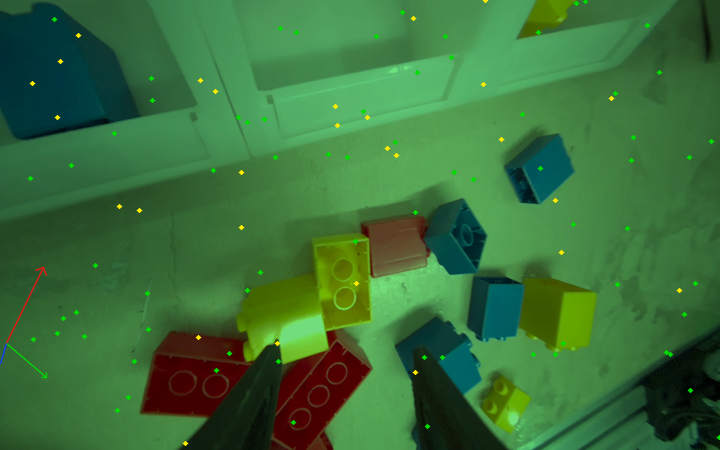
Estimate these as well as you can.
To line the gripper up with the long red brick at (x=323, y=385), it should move 1 cm left and 6 cm down.
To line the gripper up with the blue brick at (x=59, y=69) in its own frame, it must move 9 cm up.
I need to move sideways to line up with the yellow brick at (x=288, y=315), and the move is 3 cm left.
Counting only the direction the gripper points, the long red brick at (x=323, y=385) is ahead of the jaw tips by 3 cm.
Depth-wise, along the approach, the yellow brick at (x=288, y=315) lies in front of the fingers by 4 cm.
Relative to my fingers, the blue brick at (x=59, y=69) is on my left.
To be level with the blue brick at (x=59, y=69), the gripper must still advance 5 cm.
